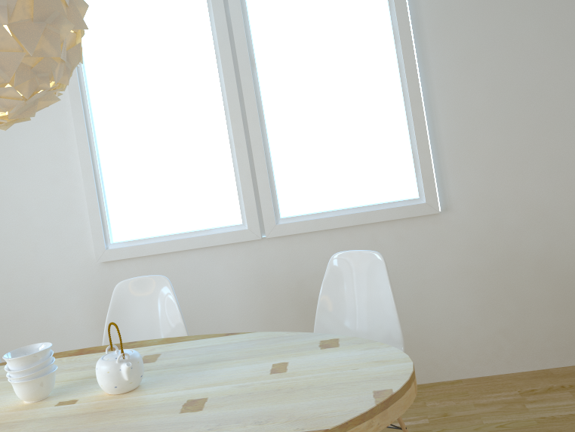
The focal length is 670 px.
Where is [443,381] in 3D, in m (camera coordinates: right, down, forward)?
(0.83, 0.87, 3.70)

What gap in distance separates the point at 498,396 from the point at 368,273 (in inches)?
43.6

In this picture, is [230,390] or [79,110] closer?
[230,390]

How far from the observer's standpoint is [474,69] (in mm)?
3475

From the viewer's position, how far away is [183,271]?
3725 mm

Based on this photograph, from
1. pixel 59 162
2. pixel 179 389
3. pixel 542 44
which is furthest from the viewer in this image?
pixel 59 162

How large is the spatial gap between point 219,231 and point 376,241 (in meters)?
0.84

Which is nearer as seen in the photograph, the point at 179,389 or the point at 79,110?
the point at 179,389

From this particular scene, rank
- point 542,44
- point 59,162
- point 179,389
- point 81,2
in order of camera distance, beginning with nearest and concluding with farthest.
point 81,2
point 179,389
point 542,44
point 59,162

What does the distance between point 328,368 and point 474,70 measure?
6.76ft

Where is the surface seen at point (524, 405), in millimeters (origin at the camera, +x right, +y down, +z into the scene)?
(1110, 881, 3277)

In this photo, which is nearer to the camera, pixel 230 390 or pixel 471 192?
pixel 230 390

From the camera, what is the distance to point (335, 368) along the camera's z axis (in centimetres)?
203

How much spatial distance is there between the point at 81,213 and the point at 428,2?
2.21 metres

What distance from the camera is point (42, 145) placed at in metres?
3.69

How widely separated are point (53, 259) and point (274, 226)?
1266mm

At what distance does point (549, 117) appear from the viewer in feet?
11.4

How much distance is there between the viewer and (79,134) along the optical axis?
3615 mm

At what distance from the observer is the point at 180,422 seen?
1.82 meters

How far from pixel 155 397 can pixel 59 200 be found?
2.01 meters

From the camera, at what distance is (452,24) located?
3453 mm

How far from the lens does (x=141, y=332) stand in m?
3.04

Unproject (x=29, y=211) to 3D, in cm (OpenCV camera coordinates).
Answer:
(-146, -3, 374)
